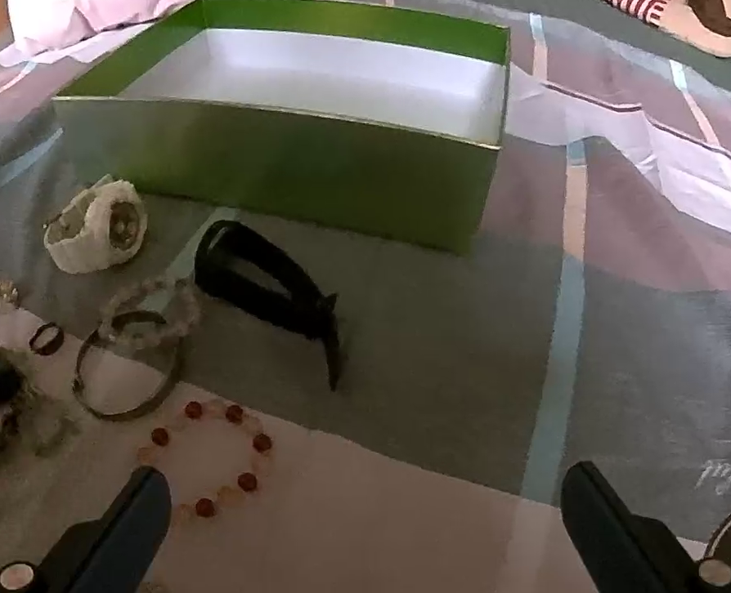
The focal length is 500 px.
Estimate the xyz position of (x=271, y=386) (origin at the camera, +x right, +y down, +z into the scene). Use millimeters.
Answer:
(-42, 40, 219)

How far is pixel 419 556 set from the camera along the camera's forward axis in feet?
0.57

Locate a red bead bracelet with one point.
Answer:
(211,452)

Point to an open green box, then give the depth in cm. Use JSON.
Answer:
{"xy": [293, 158], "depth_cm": 25.4}

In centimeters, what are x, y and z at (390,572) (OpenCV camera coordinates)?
(0.9, 10.3, 16.9)

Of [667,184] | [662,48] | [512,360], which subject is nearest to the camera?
[512,360]

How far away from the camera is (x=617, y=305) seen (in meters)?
0.26

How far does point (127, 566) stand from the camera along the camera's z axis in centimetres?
7.8

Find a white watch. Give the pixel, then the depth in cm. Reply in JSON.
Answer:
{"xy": [98, 228], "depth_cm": 24.0}

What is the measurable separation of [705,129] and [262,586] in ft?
1.87

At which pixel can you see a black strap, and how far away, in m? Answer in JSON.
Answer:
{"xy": [269, 281], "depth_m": 0.251}

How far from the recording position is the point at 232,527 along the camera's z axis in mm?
177

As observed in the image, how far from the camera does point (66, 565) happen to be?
6.5cm

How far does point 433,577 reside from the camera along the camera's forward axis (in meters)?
0.17

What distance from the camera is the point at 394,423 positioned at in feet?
0.69

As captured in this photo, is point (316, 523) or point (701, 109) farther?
point (701, 109)

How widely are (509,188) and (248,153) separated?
6.72 inches

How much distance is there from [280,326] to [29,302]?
0.15 metres

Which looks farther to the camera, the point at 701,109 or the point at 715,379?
the point at 701,109

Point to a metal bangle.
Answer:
(127,370)

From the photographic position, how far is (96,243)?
0.24 meters

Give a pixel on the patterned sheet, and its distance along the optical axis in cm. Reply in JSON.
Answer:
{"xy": [702, 287], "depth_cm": 25.8}

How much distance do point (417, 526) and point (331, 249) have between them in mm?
154
